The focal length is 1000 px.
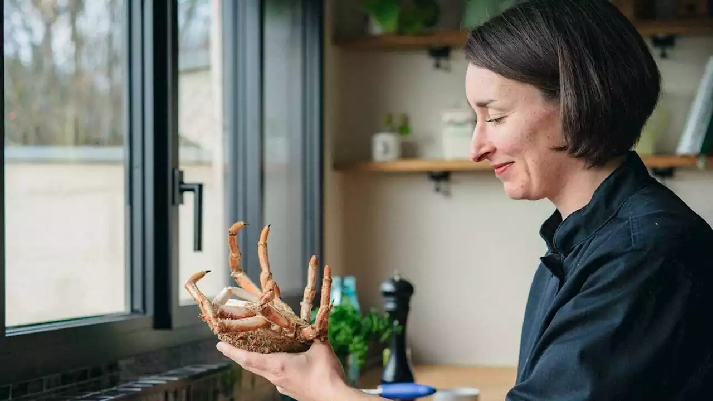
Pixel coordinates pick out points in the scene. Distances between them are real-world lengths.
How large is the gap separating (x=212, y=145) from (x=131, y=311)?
1.95ft

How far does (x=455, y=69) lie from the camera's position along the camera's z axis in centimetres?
312

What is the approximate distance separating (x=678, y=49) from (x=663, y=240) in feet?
6.52

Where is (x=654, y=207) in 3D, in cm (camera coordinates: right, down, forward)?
(37, 1, 122)

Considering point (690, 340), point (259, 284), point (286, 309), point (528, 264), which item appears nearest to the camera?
point (690, 340)

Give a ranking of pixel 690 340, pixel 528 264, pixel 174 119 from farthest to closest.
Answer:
pixel 528 264, pixel 174 119, pixel 690 340

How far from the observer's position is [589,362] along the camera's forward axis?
3.76 feet

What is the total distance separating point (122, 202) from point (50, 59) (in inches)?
14.5

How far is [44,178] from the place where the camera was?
179 cm

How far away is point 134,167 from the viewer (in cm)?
203

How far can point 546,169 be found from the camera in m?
1.35

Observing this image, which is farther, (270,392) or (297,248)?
(297,248)

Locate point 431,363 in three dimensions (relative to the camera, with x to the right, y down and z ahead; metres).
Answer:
(0.24, 0.52, 3.15)

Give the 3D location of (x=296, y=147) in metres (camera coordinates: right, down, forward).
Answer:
(-0.18, -0.16, 2.94)

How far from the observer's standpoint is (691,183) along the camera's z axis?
299cm

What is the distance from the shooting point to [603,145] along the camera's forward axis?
1323 millimetres

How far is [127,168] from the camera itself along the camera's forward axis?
2037mm

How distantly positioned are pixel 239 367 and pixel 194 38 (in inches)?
30.7

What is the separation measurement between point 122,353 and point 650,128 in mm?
1747

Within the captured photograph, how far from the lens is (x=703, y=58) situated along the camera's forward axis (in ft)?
9.82

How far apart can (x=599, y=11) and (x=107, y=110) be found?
3.44 feet

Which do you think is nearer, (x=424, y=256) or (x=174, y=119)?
(x=174, y=119)

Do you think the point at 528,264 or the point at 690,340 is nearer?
the point at 690,340
